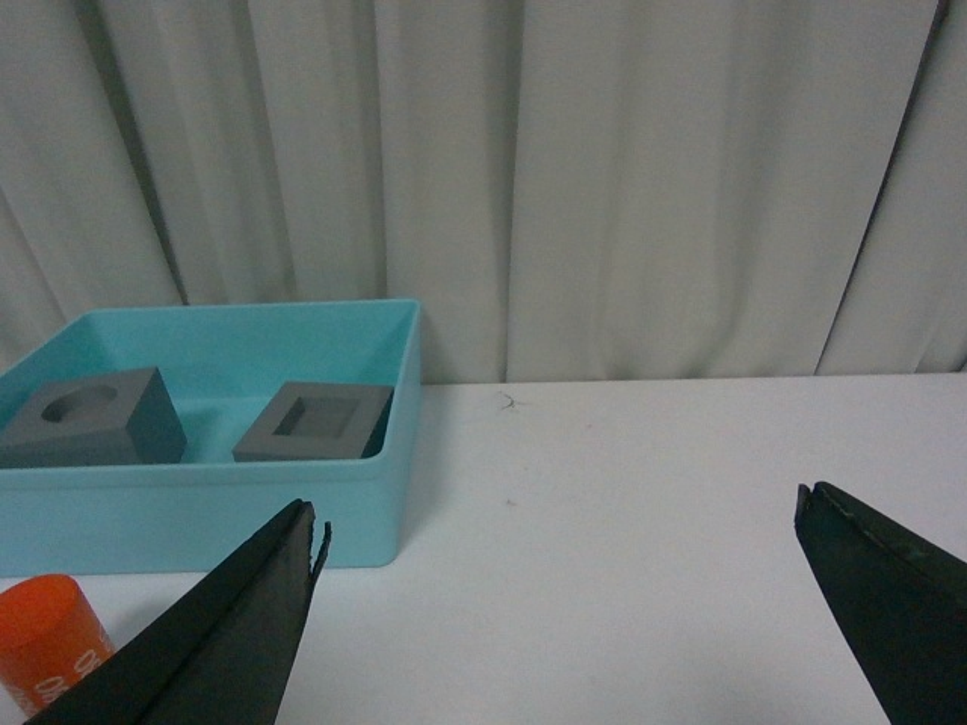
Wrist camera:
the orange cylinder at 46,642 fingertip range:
12.4 inches.
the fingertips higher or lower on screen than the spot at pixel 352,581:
Higher.
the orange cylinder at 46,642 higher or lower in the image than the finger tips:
Lower.
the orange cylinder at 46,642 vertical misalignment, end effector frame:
7.6 inches down.
